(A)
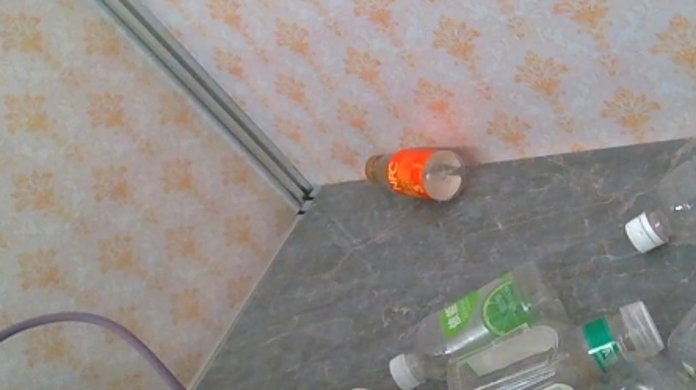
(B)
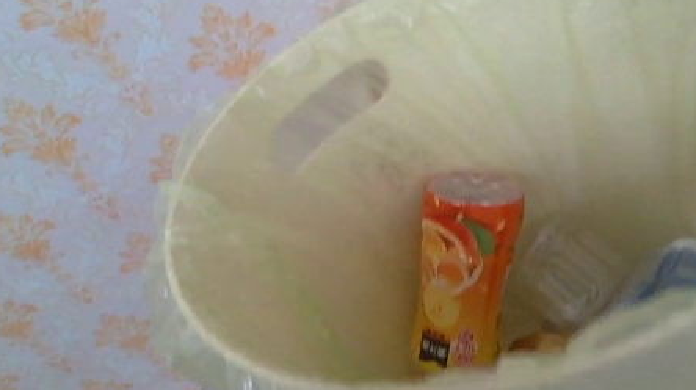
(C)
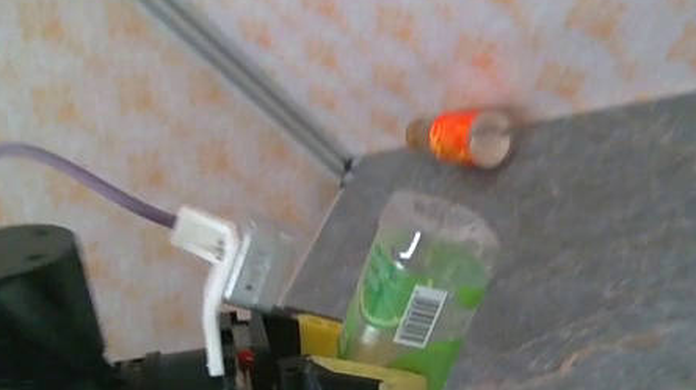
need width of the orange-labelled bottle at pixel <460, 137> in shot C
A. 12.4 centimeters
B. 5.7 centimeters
B. 5.7 centimeters
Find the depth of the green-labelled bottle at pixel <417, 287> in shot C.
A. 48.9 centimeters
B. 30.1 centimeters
B. 30.1 centimeters
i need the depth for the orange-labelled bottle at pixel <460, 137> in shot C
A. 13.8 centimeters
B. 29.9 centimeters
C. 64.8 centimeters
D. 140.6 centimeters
C. 64.8 centimeters
